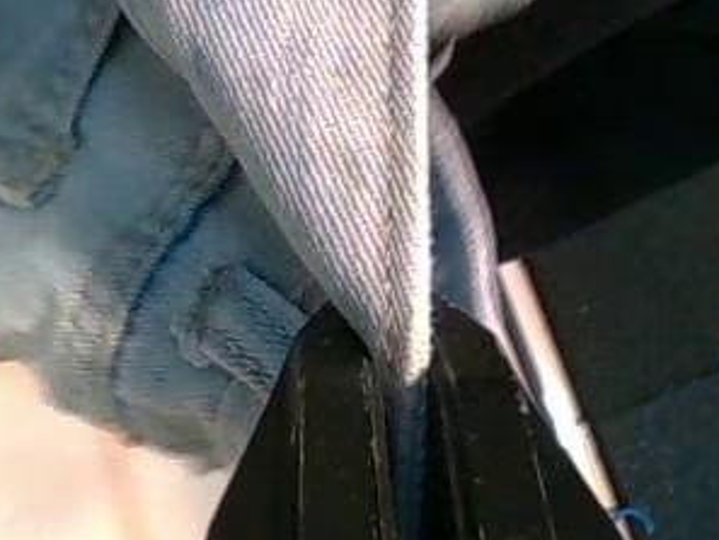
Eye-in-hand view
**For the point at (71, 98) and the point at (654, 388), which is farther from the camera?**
point at (654, 388)

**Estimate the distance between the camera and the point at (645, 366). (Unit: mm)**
1031

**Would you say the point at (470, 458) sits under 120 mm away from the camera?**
yes

